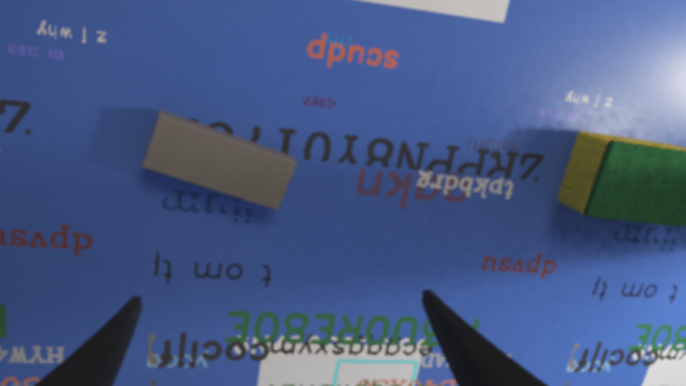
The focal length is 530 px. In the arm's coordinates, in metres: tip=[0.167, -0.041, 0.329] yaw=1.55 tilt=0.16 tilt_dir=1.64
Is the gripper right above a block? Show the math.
Block: pixel (218, 160)
Spot straight below the gripper: (226, 129)
Offset right in the picture: about -0.008 m
Offset up in the picture: about -0.016 m
Picture right, in the arm's axes = (cos(yaw), sin(yaw)) = (cos(1.55), sin(1.55)) = (0.021, 1.000)
Picture up, in the arm's axes = (-sin(yaw), cos(yaw)) = (-1.000, 0.021)
Move = offset right * picture right + offset up * picture up = -0.008 * (0.021, 1.000) + (-0.016) * (-1.000, 0.021) = (0.016, -0.008) m
New position = tip + move = (0.167, -0.041) + (0.016, -0.008) = (0.183, -0.049) m
Distance to move = sqrt(0.016^2 + (-0.008)^2) = 0.018 m
Lined up (within 0.02 m)? 0.018 < 0.02, so yes
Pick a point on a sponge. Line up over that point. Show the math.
Sponge: pixel (626, 180)
Spot straight below the gripper: (226, 129)
Offset right in the picture: about 0.287 m
Offset up in the picture: about -0.046 m
Picture right, in the arm's axes = (cos(yaw), sin(yaw)) = (cos(1.55), sin(1.55)) = (0.021, 1.000)
Picture up, in the arm's axes = (-sin(yaw), cos(yaw)) = (-1.000, 0.021)
Move = offset right * picture right + offset up * picture up = 0.287 * (0.021, 1.000) + (-0.046) * (-1.000, 0.021) = (0.052, 0.286) m
New position = tip + move = (0.167, -0.041) + (0.052, 0.286) = (0.219, 0.245) m
Distance to move = sqrt(0.052^2 + 0.286^2) = 0.291 m
Lined up to begin with (within 0.02 m)? 0.291 >= 0.02, so no
